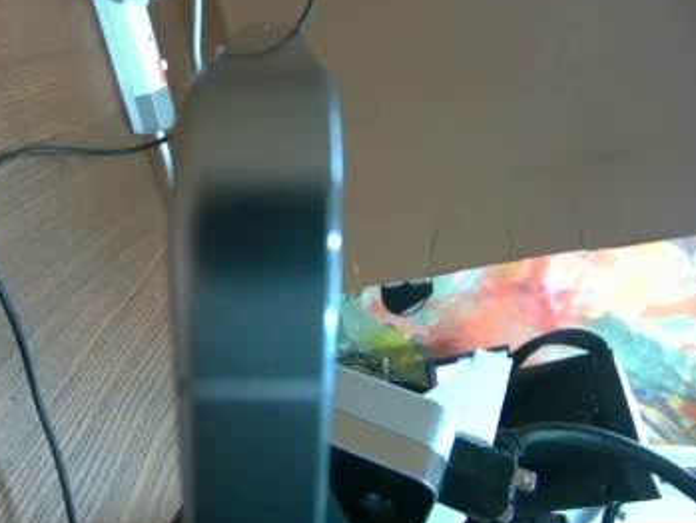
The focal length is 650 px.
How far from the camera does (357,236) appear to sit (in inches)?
37.48

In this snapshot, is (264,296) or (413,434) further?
(413,434)

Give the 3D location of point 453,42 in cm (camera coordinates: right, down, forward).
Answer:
(13.0, -27.5, 84.1)

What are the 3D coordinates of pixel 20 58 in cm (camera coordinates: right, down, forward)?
(-19.0, -11.8, 35.5)

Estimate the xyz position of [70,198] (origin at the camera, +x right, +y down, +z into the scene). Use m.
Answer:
(-0.173, -0.039, 0.386)

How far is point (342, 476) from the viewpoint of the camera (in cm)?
16.9

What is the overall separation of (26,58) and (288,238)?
379 mm

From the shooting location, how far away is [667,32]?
33.08 inches

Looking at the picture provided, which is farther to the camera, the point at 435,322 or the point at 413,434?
the point at 435,322

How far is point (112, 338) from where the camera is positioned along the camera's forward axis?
41.0 centimetres

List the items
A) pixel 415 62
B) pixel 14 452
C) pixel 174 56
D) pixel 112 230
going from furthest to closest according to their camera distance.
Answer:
pixel 415 62 → pixel 174 56 → pixel 112 230 → pixel 14 452

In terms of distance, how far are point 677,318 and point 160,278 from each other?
7.271ft

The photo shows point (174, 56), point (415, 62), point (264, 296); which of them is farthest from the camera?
point (415, 62)

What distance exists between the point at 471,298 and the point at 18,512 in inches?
81.73

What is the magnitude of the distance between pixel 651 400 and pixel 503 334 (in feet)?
1.921

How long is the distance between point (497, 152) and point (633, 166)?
0.578 feet

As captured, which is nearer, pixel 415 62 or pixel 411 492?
pixel 411 492

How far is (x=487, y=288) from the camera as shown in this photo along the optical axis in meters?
2.279

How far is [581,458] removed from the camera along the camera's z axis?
232 mm

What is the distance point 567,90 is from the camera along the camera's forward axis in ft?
2.841

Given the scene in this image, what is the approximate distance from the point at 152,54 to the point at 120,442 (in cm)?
29.7

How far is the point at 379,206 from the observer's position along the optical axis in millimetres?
933

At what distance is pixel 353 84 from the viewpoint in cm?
86.2
